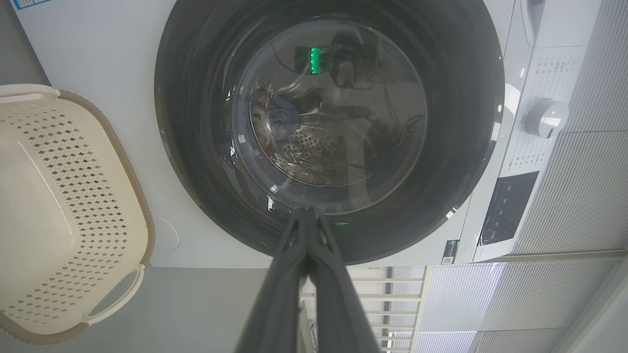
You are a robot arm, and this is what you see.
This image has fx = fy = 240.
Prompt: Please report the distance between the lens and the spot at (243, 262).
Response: About 52.3 centimetres.

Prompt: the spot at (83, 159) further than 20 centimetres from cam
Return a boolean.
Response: True

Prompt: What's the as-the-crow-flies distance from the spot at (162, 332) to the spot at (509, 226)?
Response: About 85.3 centimetres.

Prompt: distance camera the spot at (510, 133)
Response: About 35.3 centimetres.

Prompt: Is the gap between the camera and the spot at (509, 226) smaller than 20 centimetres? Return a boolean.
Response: False

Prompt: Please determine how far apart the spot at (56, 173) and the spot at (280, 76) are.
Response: About 40.6 centimetres.

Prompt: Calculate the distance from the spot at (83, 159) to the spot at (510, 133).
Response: About 67.0 centimetres.

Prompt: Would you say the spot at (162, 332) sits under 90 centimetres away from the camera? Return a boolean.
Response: True

